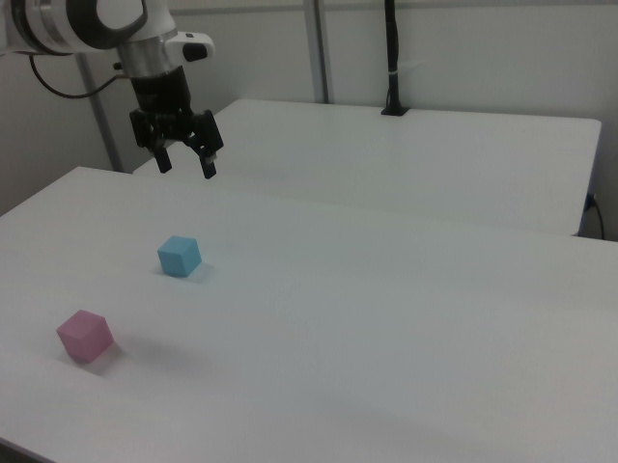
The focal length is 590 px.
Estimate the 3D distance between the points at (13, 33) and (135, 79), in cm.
16.8
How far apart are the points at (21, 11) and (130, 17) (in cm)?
12.7
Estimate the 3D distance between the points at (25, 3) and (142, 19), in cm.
13.4
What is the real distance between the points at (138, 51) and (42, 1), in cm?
13.0
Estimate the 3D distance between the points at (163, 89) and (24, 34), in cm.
18.1
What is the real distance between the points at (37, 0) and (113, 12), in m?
0.09
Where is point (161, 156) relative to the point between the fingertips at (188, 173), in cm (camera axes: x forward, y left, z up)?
0.5, 4.4, 2.6
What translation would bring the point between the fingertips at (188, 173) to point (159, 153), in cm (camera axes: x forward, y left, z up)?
0.0, 4.6, 3.0
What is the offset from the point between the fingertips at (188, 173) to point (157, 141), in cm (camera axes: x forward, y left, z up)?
-2.7, 4.2, 4.6
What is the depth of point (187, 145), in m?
0.86
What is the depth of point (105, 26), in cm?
68.8
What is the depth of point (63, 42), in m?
0.70
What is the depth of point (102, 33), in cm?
69.1
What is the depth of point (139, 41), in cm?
77.1
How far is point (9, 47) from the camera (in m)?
0.72
